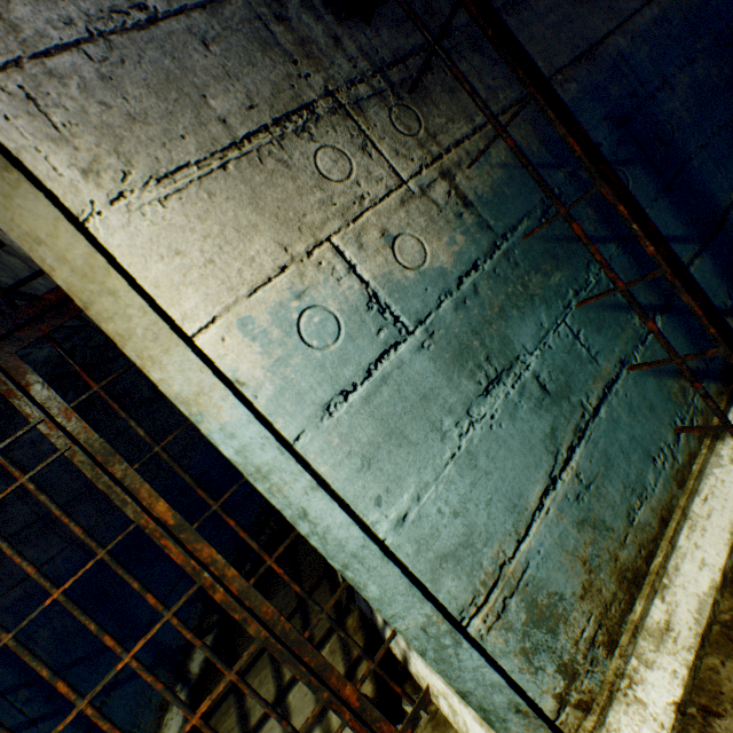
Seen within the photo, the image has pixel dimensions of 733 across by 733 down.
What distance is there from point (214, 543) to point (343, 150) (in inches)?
183

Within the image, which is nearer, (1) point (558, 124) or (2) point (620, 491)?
(1) point (558, 124)

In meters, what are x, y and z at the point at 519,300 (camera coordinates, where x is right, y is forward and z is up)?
(0.50, 1.20, 0.21)

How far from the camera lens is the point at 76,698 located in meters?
1.10

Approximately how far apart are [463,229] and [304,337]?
0.64 meters

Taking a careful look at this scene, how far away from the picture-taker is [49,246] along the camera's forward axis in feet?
2.63

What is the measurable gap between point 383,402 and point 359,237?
463 mm

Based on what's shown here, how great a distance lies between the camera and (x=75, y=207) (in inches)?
31.4

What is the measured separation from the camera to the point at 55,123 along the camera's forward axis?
795 mm

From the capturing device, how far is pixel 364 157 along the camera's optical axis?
108cm

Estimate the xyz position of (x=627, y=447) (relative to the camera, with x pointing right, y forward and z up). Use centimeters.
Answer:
(88, 124, -27)

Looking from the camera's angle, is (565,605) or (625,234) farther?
(625,234)

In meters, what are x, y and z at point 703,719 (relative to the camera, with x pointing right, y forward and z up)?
(0.89, 0.96, -0.93)

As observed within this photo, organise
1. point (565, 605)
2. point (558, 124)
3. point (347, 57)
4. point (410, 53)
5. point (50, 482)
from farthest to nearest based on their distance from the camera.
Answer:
point (50, 482) → point (410, 53) → point (347, 57) → point (565, 605) → point (558, 124)

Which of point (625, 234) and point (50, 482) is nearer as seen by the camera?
point (625, 234)

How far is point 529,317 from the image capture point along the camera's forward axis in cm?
120

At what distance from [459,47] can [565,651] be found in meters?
1.98

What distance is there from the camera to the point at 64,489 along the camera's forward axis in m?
3.50

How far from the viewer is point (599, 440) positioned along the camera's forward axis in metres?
1.20

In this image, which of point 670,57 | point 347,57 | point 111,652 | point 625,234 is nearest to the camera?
point 347,57

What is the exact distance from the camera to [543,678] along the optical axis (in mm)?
974

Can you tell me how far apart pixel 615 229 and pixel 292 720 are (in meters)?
2.89

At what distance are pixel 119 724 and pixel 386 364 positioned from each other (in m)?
3.28
